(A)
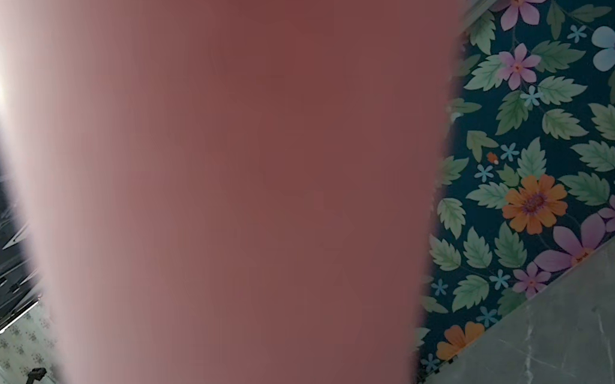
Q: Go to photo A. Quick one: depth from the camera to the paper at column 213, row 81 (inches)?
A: 1.7 in from the camera.
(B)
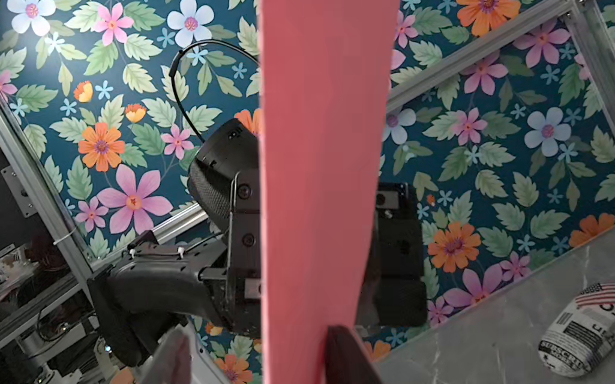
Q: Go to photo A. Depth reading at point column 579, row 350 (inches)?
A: I'd say 24.8 in.
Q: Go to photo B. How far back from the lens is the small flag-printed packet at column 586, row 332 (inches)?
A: Around 26.0 in.
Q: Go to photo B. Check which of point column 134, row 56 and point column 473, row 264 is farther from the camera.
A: Point column 473, row 264 is the farther one.
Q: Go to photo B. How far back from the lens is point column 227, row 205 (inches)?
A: 11.5 in or so.
